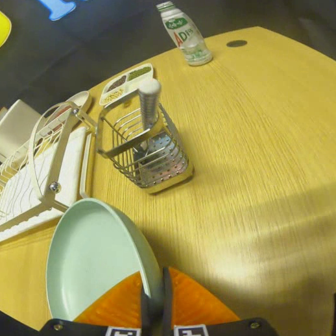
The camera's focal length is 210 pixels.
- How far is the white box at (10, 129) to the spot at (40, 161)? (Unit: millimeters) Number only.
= 186
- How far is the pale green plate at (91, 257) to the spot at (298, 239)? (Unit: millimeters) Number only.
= 201
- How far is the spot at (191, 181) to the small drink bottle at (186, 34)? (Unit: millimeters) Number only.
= 328
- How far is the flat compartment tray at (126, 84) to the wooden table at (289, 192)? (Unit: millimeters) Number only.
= 439
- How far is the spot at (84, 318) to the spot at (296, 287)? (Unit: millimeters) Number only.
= 160
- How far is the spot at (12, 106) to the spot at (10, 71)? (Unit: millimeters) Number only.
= 232
